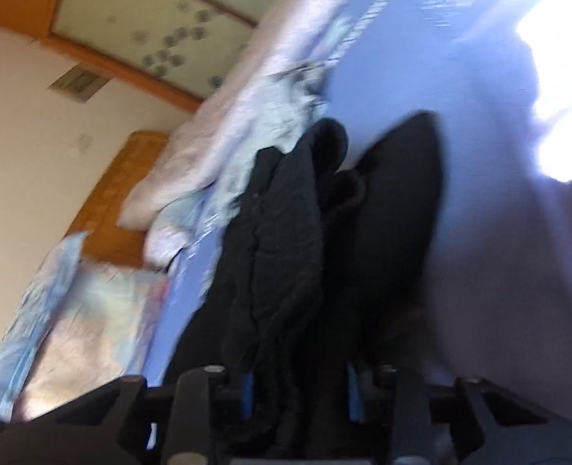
- Estimate the real-world distance between pixel (x=422, y=432) and pixel (x=77, y=416). (Unit: inches) Digits only.
= 2.8
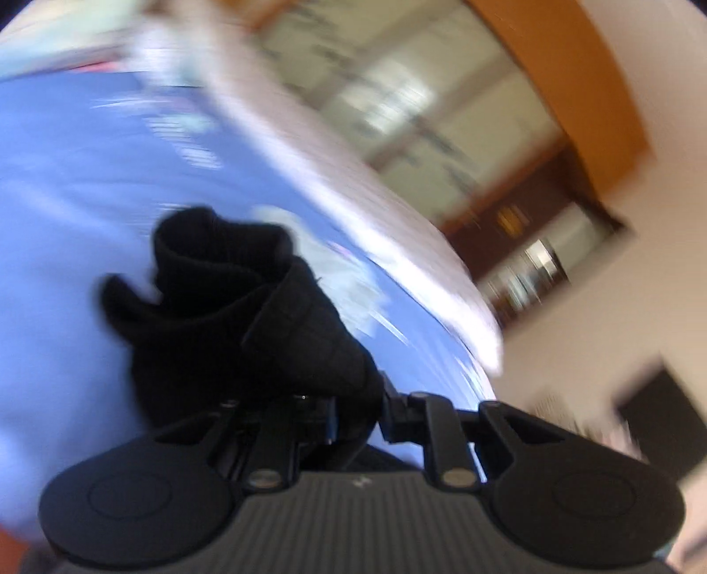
- Estimate the real-world distance between pixel (x=185, y=165) and pixel (x=586, y=81). (Unit: inches) Digits only.
= 98.8
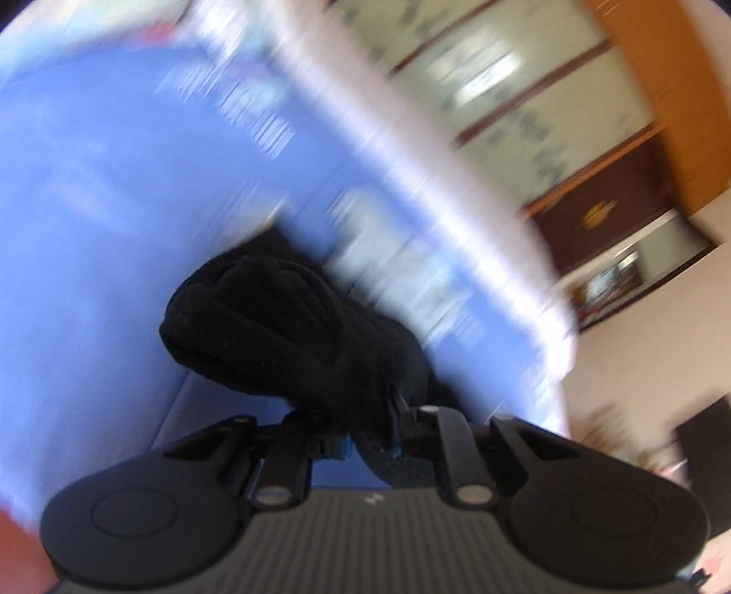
- Estimate the real-world distance between pixel (x=586, y=426) and pixel (x=616, y=129). (Unit: inches) Digits only.
= 72.0
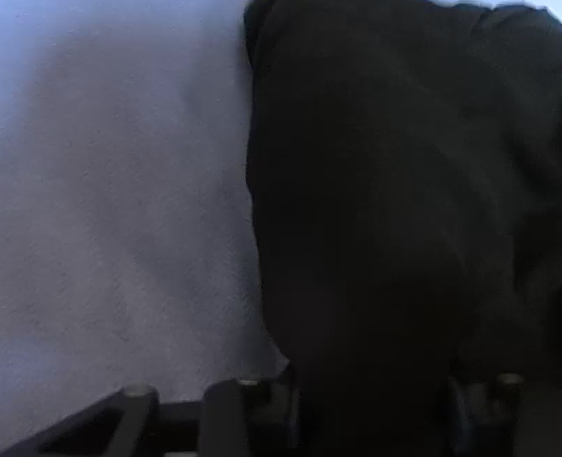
- Estimate the real-world distance between pixel (x=161, y=446) and pixel (x=96, y=354). (Unit: inches) Digits only.
= 3.1
